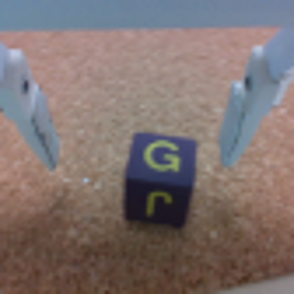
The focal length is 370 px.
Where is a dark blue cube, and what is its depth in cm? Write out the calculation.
Position in the image: (162, 176)
Edge pixels: (153, 222), (165, 139)
Size in pixels = √((165 − 153)² + (222 − 139)²) = 84 px
Real size ≈ 4.5 cm
Depth = focal length × real size ÷ size in pixels = 370 × 4.5 ÷ 84 = 19.8 cm
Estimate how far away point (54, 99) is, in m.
0.271
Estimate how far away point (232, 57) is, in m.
0.327
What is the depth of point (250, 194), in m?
0.219
